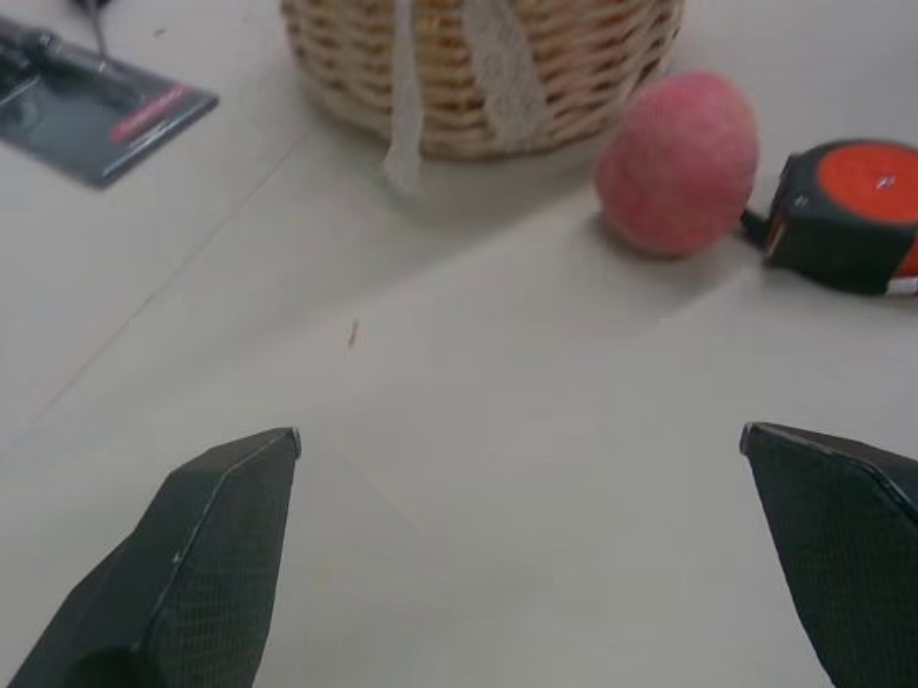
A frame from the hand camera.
1. For a two-finger grasp, how wide is the peach?
1) 6 centimetres
2) 1 centimetre
3) 3 centimetres
4) 2 centimetres
1
